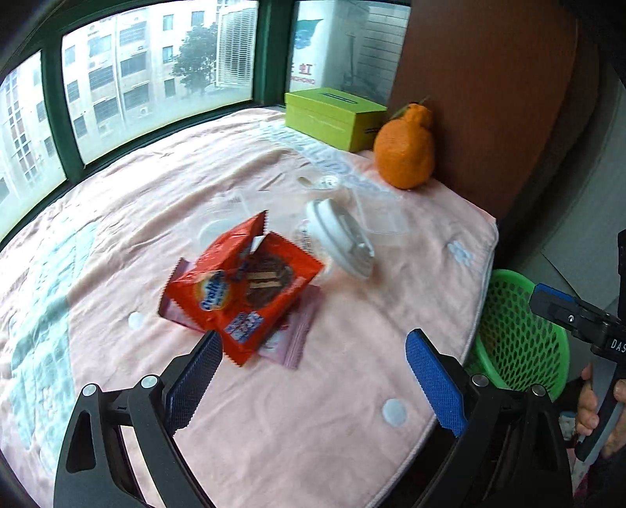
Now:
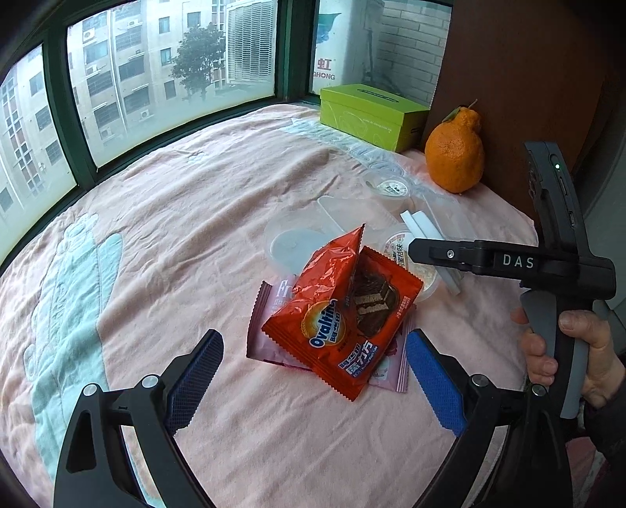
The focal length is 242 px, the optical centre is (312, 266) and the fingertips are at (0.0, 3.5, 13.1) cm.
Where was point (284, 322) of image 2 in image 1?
[182, 287]
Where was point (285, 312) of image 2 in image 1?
[182, 278]
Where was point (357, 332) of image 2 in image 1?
[245, 302]
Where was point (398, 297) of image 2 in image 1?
[292, 277]
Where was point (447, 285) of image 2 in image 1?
[345, 269]
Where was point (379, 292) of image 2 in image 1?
[274, 270]
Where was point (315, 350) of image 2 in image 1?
[204, 313]
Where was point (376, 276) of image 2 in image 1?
[274, 257]
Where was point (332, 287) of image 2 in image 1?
[221, 260]
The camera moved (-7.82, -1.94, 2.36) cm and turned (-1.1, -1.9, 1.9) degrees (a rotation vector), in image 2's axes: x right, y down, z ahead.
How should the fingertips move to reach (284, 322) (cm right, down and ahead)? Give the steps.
Same point in image 1: (182, 287)
Lens distortion: too large to triangulate
Depth ≈ 14.9 cm
Right of the camera ≈ -1.8 cm
Down from the camera ≈ 3.6 cm
From the fingertips = (right, down, depth) - fingertips = (-1.8, 3.6, 14.9) - (0.0, 3.5, 13.1) = (-1.8, 0.1, 1.8) cm
Would the fingertips close on that exact spot? no
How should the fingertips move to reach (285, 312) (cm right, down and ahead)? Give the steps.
Same point in image 1: (182, 278)
Lens distortion: too large to triangulate
Depth ≈ 15.2 cm
Right of the camera ≈ -1.8 cm
Down from the camera ≈ 3.0 cm
From the fingertips = (right, down, depth) - fingertips = (-1.8, 3.0, 15.2) - (0.0, 3.5, 13.1) = (-1.8, -0.5, 2.1) cm
Would the fingertips close on that exact spot? no
